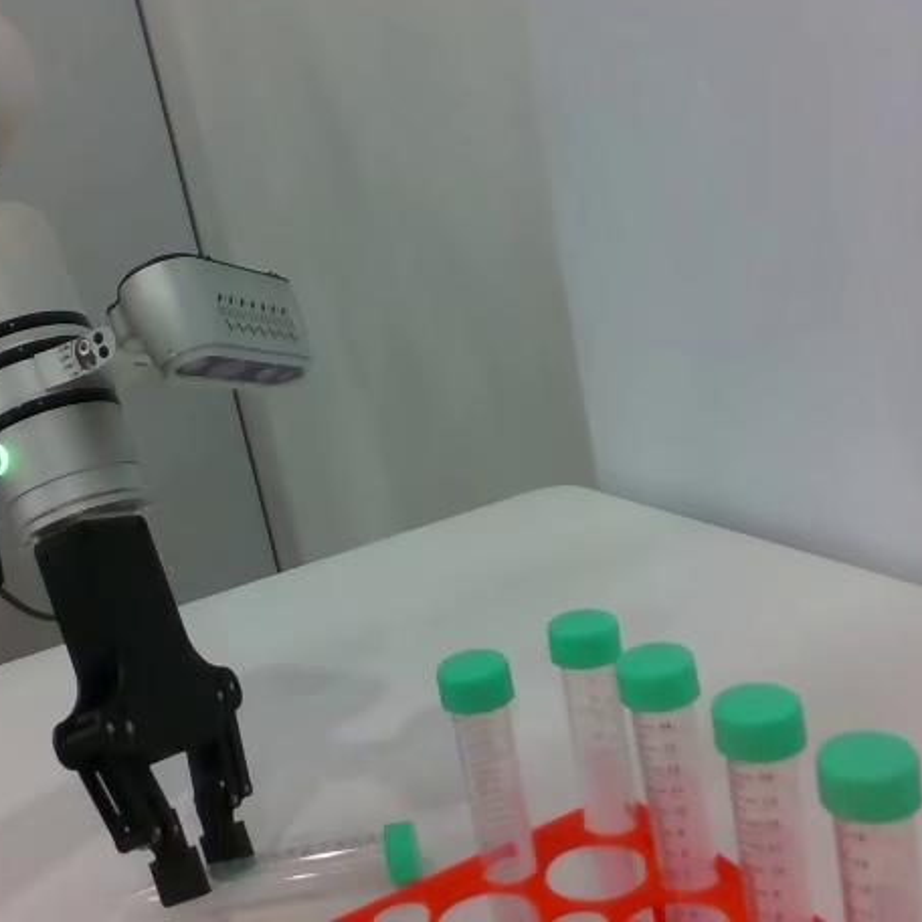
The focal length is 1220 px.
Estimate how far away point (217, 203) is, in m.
1.73
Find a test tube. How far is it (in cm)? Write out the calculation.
Position in the image: (759, 728)
Endpoints: (732, 808), (802, 799)
Size in pixels = sqrt((802 - 732)^2 + (808 - 799)^2) = 71 px
Real size ≈ 1.5 cm
Distance from the camera = focal length * real size / size in pixels = 1220 * 1.5 / 71 = 25.8 cm
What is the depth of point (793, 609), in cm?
66.0
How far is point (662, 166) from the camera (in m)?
0.73
